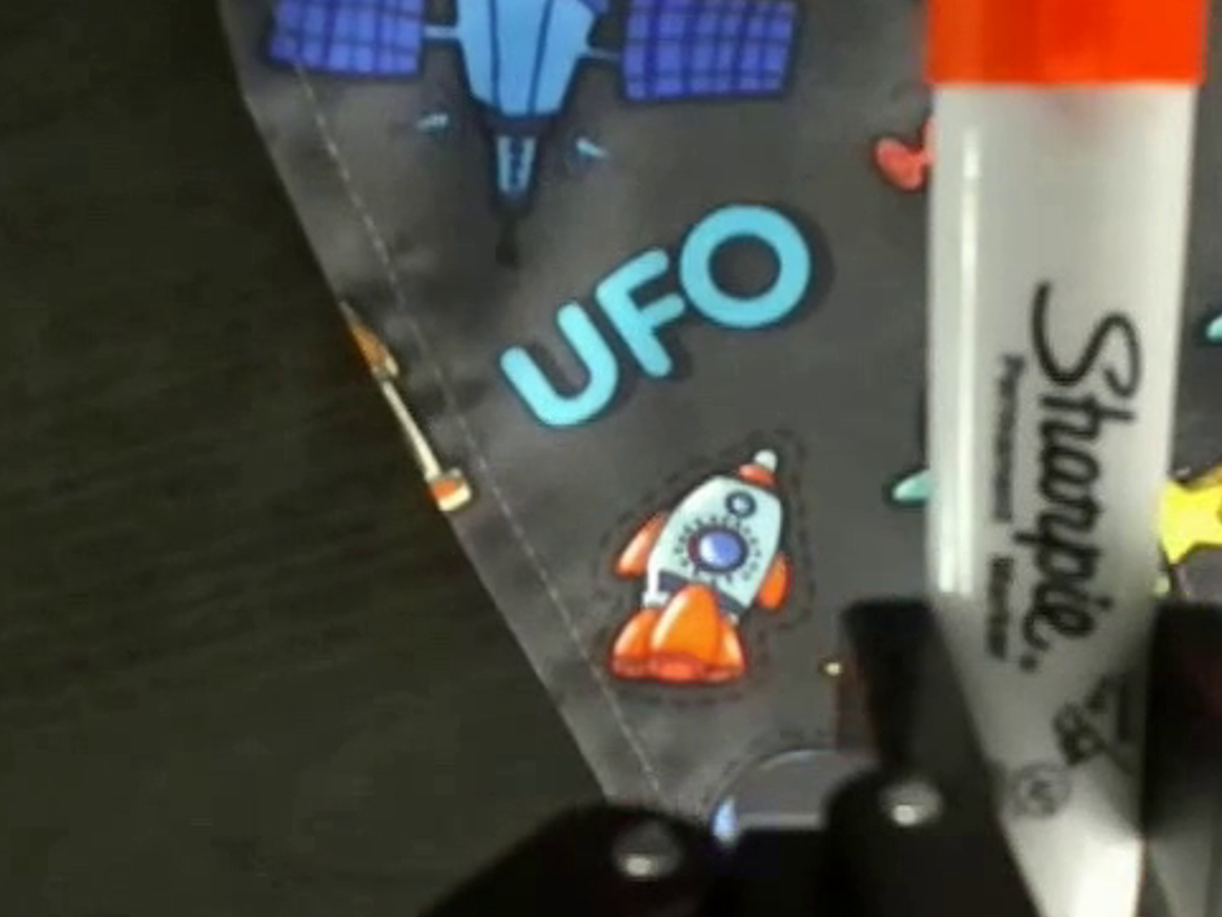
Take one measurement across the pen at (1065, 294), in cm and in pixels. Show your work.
Physical size ≈ 2.1 cm
Opposite edges: (928, 285), (1181, 302)
Size in the image = √((1181 − 928)² + (302 − 285)²) = 254 px
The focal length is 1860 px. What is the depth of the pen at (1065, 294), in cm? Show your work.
Distance from the camera = focal length × physical size / size in the image = 1860 × 2.1 / 254 = 15.4 cm
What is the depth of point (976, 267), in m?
0.15
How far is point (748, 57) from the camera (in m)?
0.25
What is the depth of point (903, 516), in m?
0.28
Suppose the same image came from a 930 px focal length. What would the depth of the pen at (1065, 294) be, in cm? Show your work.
Distance from the camera = focal length × physical size / size in the image = 930 × 2.1 / 254 = 7.7 cm
